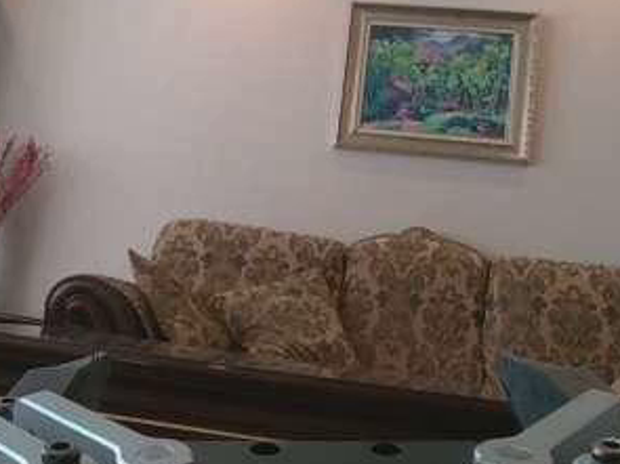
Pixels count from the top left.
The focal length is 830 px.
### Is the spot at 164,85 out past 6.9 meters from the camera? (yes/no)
no

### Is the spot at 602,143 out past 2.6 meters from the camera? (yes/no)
yes

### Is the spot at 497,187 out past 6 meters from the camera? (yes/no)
no

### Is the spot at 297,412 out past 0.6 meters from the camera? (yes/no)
yes

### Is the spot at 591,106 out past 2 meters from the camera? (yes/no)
yes

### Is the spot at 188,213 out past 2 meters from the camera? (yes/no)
yes

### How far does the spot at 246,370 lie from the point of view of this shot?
about 1.28 meters

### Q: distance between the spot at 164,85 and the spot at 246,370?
about 2.55 meters

